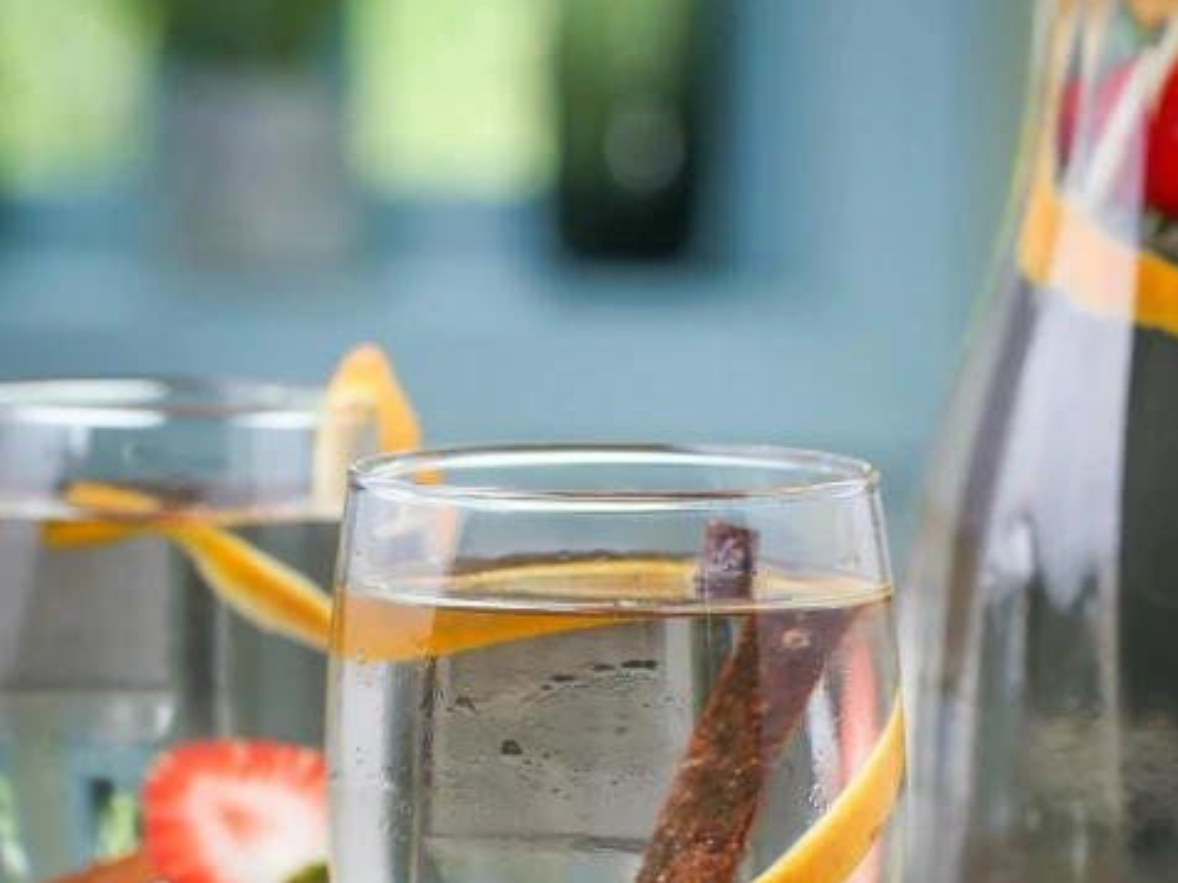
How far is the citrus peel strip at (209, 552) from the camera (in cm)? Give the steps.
Endpoints: (47, 521), (330, 631)
Actual span ≈ 4.9 cm
Span in pixels = √((330 - 47)² + (631 - 521)²) = 304 px
Focal length ≈ 5170 px
Depth = focal length × actual span / span in pixels = 5170 × 4.9 / 304 = 83.3 cm
